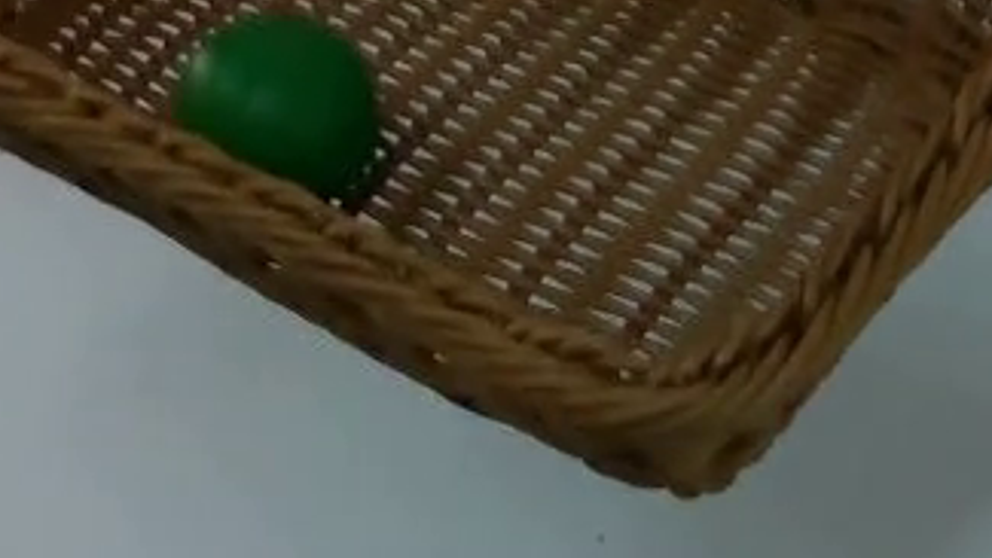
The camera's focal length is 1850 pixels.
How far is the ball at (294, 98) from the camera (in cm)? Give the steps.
True span ≈ 4.7 cm
Edges: (193, 52), (382, 139)
Span in pixels = √((382 − 193)² + (139 − 52)²) = 208 px
Depth = focal length × true span / span in pixels = 1850 × 4.7 / 208 = 41.8 cm
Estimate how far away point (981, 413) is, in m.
0.70
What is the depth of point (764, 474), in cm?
68.4
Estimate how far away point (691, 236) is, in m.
0.43
